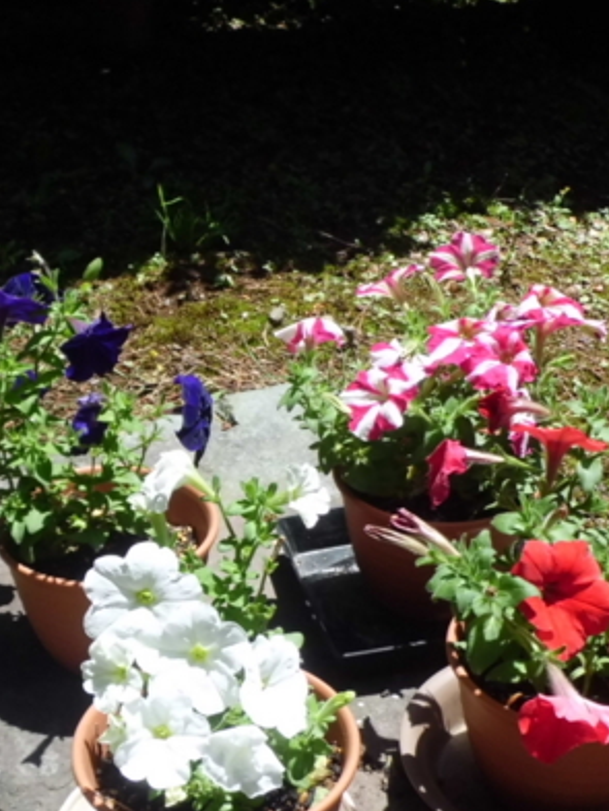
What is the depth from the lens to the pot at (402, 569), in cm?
99.6
